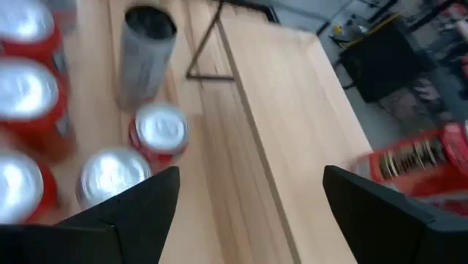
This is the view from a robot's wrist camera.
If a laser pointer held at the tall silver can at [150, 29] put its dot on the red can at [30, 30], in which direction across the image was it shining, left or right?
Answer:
left
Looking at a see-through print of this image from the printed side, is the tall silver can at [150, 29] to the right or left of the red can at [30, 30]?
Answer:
right
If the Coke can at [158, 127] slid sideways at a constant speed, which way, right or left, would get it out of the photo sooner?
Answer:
left
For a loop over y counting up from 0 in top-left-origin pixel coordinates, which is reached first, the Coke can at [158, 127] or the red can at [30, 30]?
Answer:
the red can
